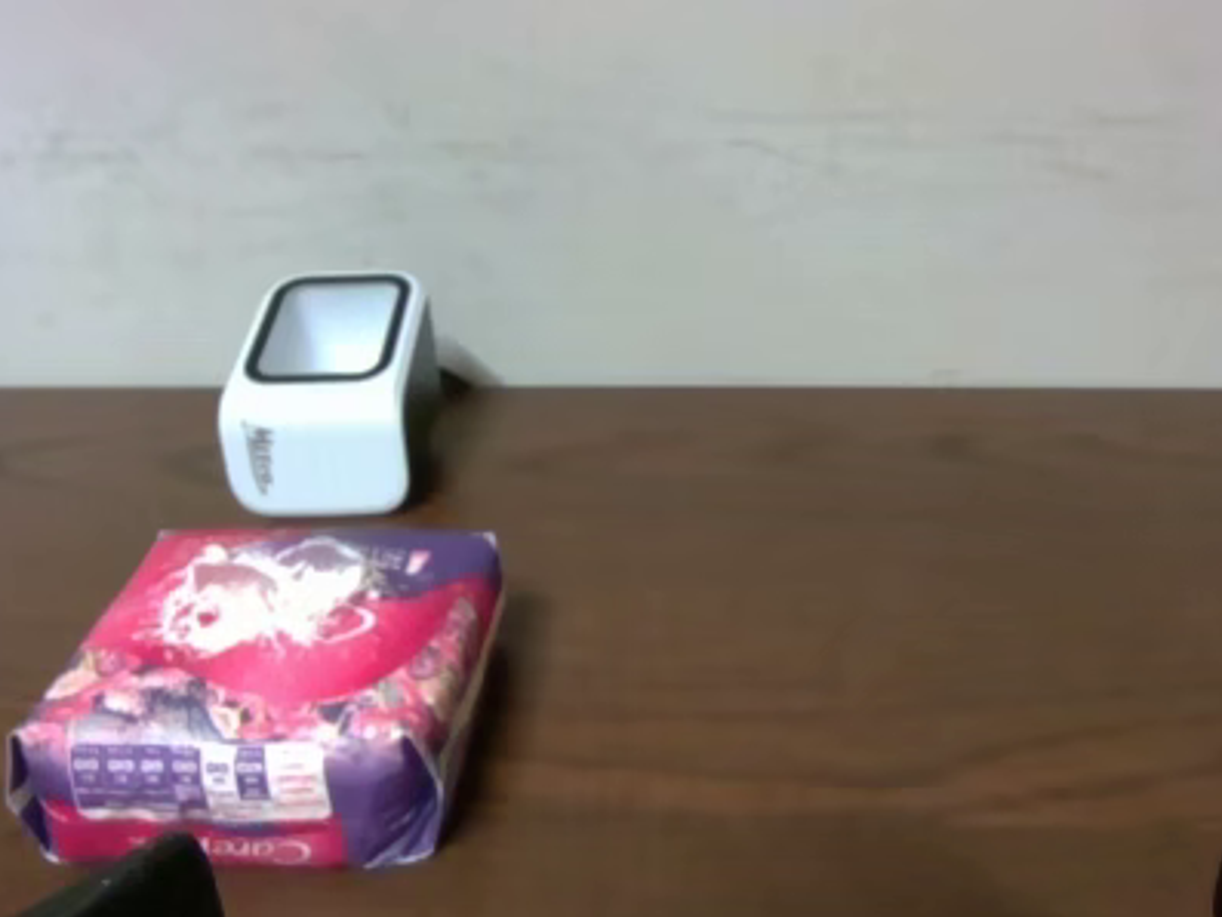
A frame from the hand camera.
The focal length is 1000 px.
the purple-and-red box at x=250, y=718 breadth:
122 mm
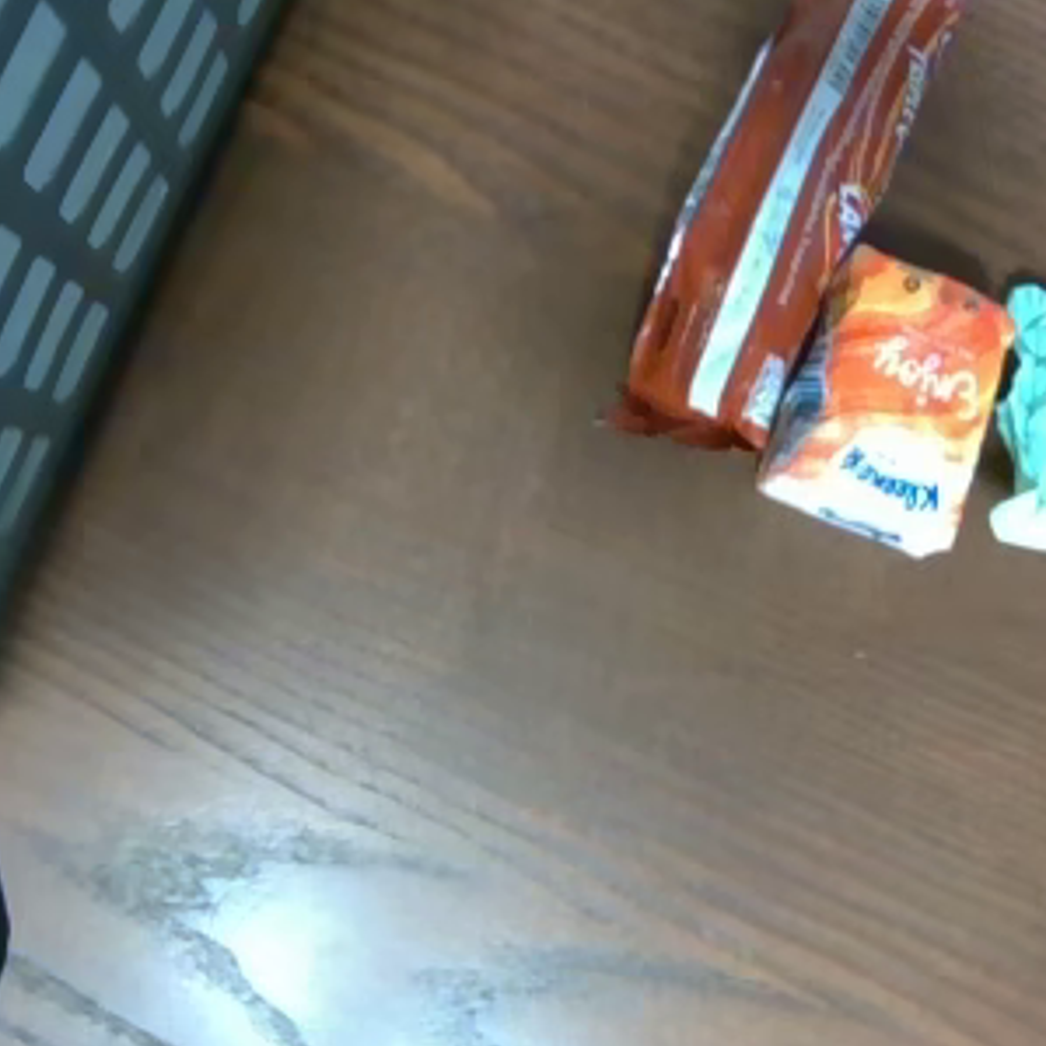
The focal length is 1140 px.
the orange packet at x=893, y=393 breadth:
53 mm
